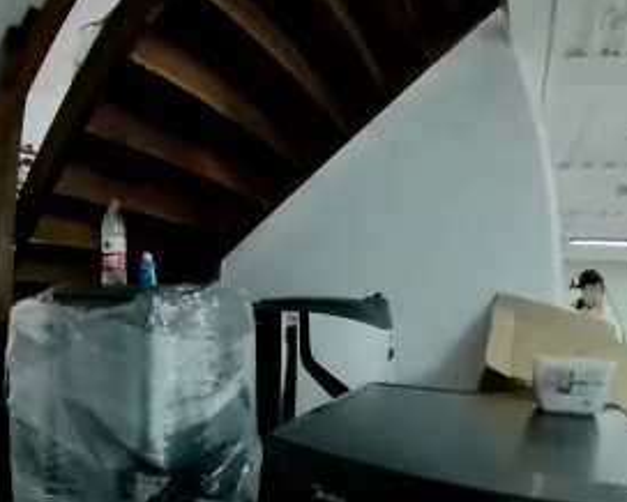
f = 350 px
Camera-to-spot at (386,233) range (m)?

1.83 meters, roughly.

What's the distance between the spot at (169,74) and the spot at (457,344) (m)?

Roughly 1.60 meters.

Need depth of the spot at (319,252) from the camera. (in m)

1.94 meters or so.

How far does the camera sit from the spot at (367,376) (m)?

Depth: 1.31 meters.

